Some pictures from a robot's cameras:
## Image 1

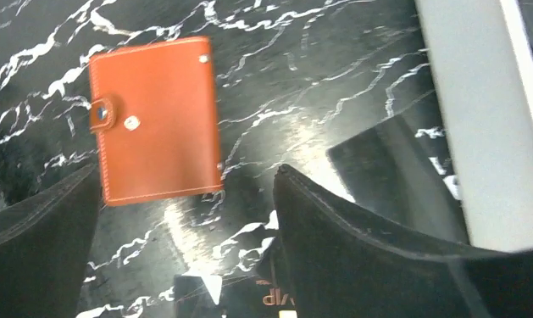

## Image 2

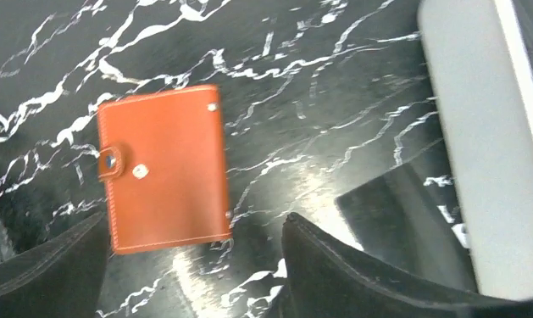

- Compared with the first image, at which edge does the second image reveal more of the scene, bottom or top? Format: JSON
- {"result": "top"}
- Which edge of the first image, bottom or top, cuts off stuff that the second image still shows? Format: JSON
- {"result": "top"}
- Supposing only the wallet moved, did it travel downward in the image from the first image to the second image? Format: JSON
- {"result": "yes"}
